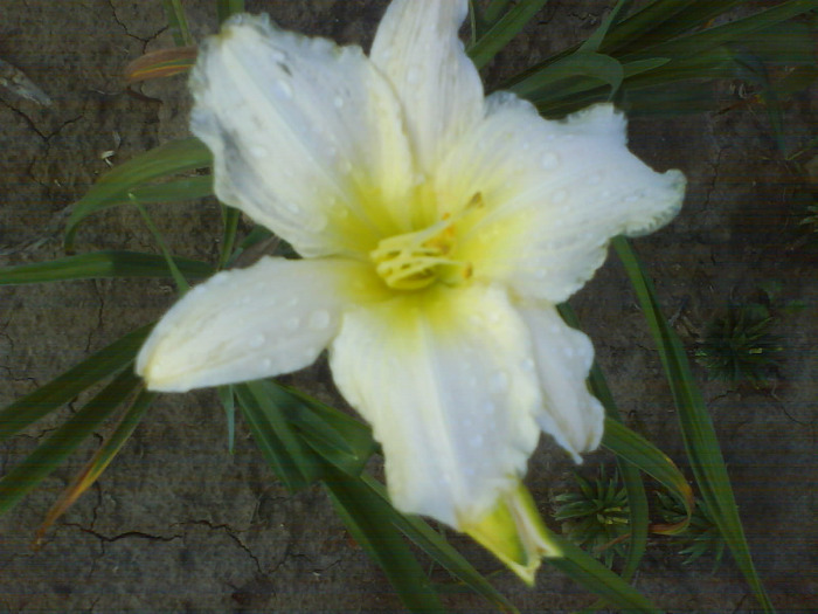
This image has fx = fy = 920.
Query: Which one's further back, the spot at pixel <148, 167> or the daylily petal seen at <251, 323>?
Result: spot at pixel <148, 167>
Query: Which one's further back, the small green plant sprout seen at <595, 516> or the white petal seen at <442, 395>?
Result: small green plant sprout
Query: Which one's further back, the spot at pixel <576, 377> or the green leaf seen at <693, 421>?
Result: green leaf seen at <693, 421>
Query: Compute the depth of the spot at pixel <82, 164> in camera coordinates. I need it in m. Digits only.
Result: 0.450
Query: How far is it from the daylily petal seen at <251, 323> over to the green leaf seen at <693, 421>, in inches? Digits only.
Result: 6.7
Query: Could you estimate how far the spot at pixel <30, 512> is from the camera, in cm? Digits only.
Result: 44.0
